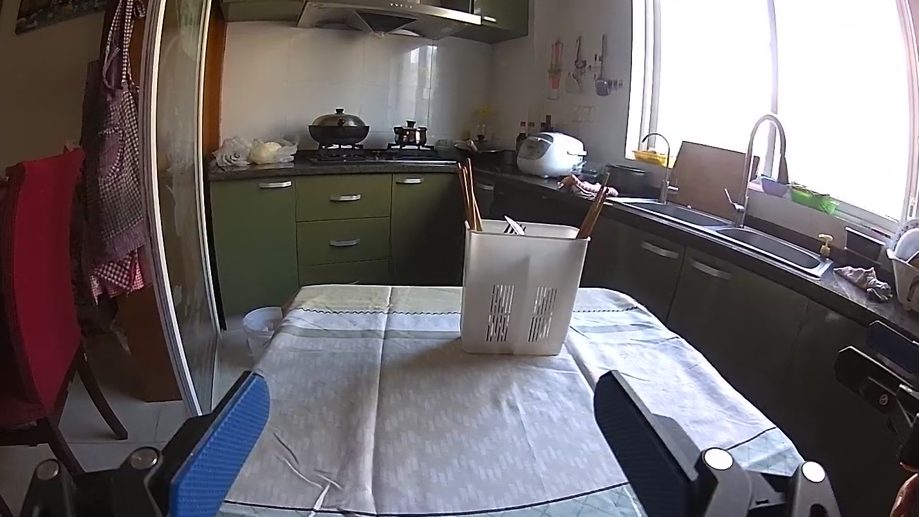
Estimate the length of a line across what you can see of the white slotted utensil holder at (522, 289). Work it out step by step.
Real size ≈ 13.7 cm
Edge pixels: (463, 285), (576, 293)
Apparent size = √((576 - 463)² + (293 - 285)²) = 113 px
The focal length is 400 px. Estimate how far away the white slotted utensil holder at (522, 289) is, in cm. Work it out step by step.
Depth = focal length × real size / apparent size = 400 × 13.7 / 113 = 48.5 cm
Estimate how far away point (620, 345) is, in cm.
51.1
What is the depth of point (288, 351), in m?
0.460
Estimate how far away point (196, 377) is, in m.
1.039
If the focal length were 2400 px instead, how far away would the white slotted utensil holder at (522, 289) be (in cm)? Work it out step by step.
Depth = focal length × real size / apparent size = 2400 × 13.7 / 113 = 291.0 cm
